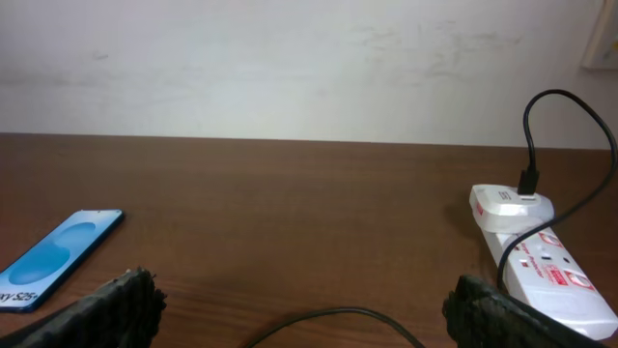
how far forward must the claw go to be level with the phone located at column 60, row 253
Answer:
0.216 meters along the approach axis.
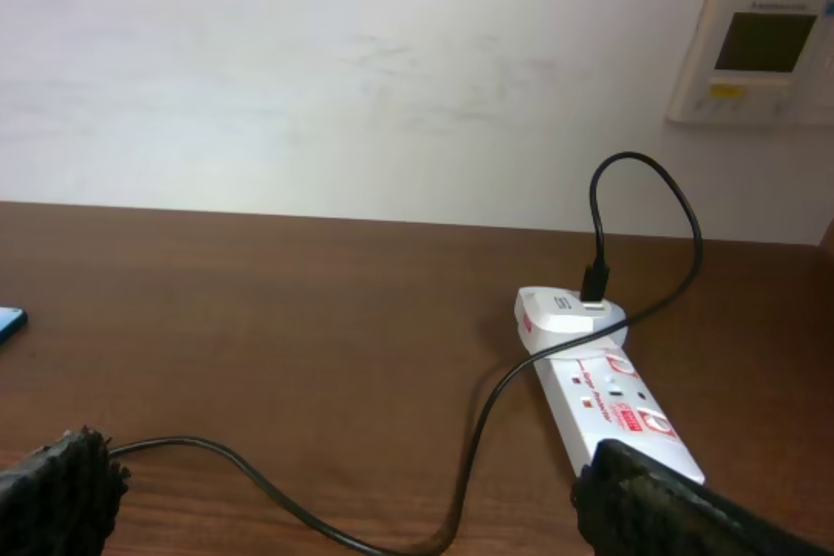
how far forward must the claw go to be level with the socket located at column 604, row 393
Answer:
0.195 meters along the approach axis.
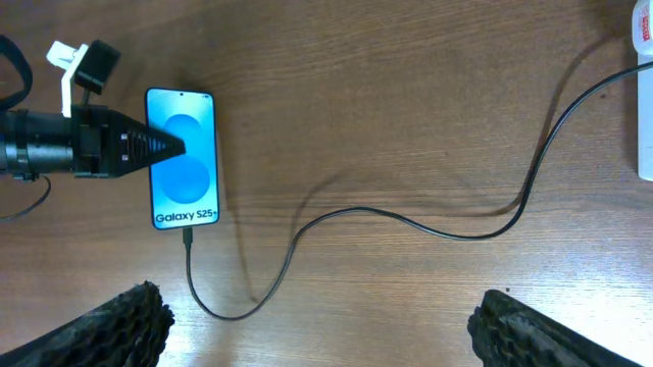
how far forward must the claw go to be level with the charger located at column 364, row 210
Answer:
0.252 meters along the approach axis.
